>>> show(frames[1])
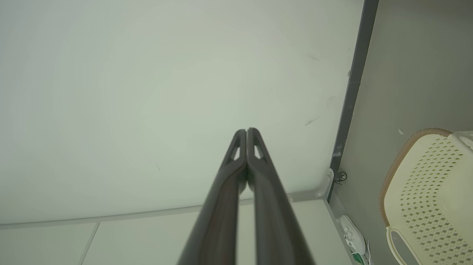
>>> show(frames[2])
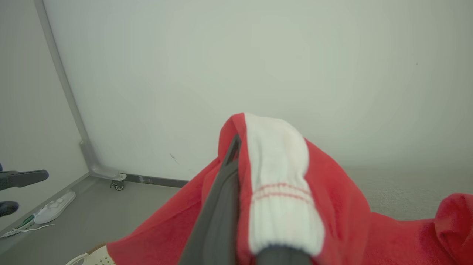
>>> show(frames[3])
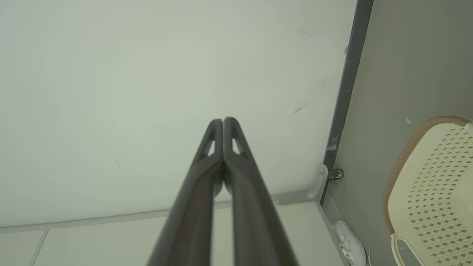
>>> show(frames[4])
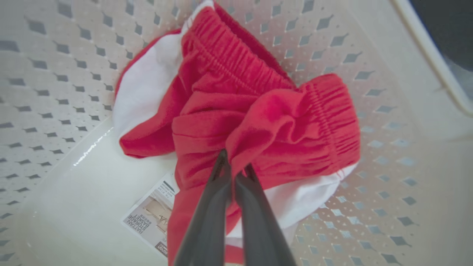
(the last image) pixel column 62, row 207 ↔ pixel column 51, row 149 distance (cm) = 5
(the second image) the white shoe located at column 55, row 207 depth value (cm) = 72
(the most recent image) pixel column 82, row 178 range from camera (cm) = 15
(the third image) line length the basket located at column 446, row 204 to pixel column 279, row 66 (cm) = 47
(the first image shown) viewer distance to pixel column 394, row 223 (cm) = 44
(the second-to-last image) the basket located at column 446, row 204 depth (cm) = 49
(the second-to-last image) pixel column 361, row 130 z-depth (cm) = 78
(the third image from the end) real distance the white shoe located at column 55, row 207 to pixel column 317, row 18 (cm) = 116
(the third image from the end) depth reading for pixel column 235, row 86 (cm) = 61
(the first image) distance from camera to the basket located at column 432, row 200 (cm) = 44
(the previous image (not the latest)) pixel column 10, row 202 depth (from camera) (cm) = 80
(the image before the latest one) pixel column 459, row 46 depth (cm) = 44
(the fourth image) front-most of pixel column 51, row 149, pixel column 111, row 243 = pixel column 51, row 149
